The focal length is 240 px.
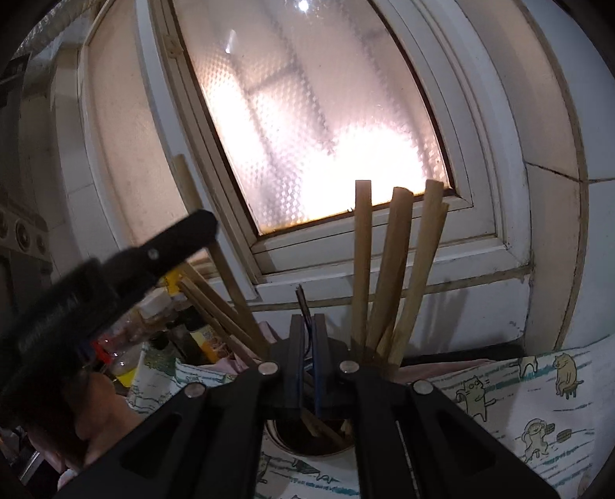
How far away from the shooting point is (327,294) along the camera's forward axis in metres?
0.287

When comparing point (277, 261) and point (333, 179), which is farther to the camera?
point (277, 261)

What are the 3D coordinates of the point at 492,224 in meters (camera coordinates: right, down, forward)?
(0.217, -0.031, 0.219)

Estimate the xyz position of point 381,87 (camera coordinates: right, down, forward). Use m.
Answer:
(0.089, -0.197, 0.231)

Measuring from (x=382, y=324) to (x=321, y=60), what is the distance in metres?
0.313

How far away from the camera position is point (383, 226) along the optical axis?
285 mm

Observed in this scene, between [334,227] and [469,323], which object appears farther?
[334,227]

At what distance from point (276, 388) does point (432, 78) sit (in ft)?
0.983

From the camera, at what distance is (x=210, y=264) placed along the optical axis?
1.287ft

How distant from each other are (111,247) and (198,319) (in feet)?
1.375

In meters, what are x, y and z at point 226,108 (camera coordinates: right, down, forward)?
(-0.128, -0.225, 0.315)

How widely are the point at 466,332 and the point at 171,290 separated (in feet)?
1.324

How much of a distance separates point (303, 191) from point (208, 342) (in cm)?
28.0

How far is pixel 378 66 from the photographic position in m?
0.218

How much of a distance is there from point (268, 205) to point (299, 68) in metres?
0.214

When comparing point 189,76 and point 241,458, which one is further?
point 189,76

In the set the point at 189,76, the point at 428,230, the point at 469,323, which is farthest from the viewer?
the point at 189,76

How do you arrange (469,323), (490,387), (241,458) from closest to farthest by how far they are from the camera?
1. (241,458)
2. (490,387)
3. (469,323)

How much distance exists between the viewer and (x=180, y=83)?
0.259 metres

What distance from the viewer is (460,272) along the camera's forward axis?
0.689ft

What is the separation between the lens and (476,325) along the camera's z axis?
0.679ft

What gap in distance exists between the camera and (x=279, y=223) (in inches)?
14.80

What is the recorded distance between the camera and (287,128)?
11.83 inches
